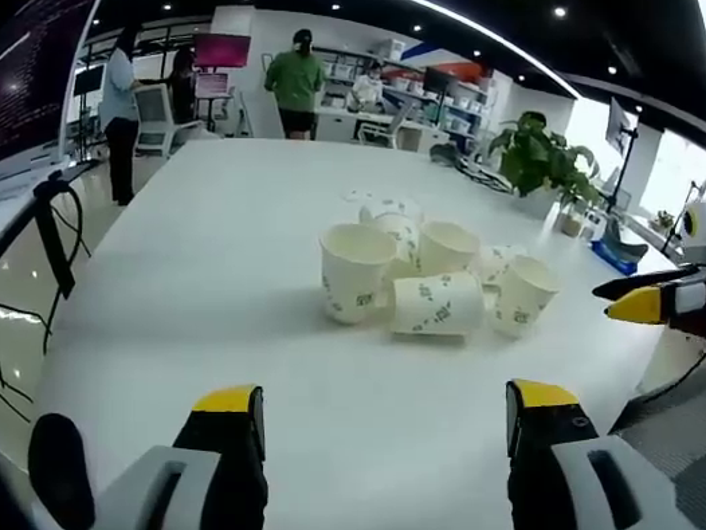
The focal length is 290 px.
Q1. Depth reading at the surface at (258, 62)?
A1. Somewhere near 131.9 inches.

Q2. Tell me how far into the scene the surface at (550, 314) sits, measured from the camera.
A2. About 13.5 inches.

Q3. Tell me how far into the scene the white counter at (214, 270) sits, measured from the camera.
A3. It's about 12.8 inches away.

Q4. How far does the camera sit from the surface at (533, 421)?
A4. It's roughly 2.6 inches from the lens.

